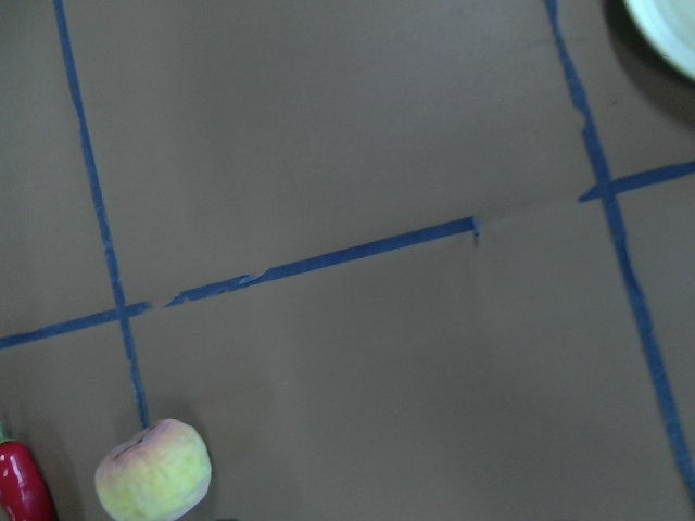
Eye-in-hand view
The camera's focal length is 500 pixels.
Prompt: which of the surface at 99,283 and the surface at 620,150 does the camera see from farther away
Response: The surface at 99,283.

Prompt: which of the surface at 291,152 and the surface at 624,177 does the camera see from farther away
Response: The surface at 291,152.

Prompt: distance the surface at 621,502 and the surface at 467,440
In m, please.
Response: Roughly 0.108 meters.

